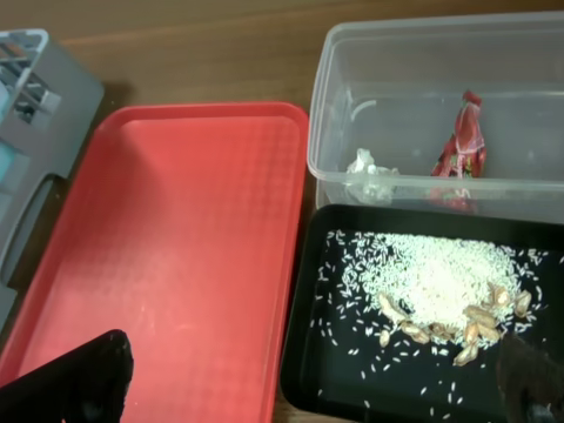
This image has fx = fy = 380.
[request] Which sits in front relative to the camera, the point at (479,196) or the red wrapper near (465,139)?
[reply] The point at (479,196) is closer to the camera.
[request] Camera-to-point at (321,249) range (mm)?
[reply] About 394 millimetres.
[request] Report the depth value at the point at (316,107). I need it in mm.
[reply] Roughly 349 millimetres.
